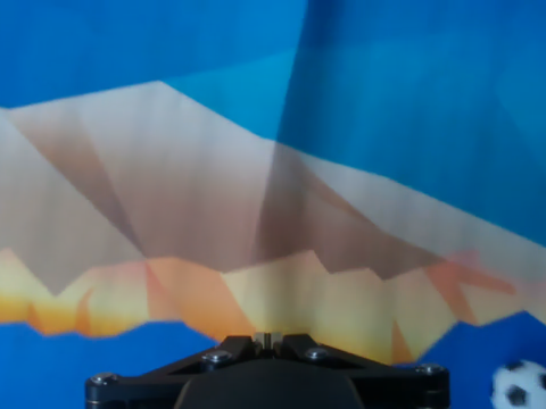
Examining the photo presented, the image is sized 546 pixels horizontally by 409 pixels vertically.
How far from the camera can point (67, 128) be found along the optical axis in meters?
0.31

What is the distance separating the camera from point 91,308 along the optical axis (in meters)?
0.30

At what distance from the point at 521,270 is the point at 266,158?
0.17m

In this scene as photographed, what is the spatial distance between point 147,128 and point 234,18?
8.6cm

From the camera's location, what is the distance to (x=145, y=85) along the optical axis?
311 millimetres

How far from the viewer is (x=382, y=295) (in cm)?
30.3

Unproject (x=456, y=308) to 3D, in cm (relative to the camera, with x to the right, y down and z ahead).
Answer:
(10.8, 6.1, 30.3)

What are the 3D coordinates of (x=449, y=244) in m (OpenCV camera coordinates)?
(0.105, 0.024, 0.305)

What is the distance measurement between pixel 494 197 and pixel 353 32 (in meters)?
0.13

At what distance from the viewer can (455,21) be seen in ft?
1.03

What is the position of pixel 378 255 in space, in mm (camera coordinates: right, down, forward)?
(63, 30, 305)

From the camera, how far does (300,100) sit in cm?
31.1

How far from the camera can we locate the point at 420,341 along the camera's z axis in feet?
0.99

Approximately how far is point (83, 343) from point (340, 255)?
158 millimetres

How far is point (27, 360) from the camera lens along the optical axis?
30.0 centimetres

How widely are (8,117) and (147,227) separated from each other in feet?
0.35

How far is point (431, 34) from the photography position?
12.34 inches

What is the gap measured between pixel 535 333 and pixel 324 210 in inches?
5.58
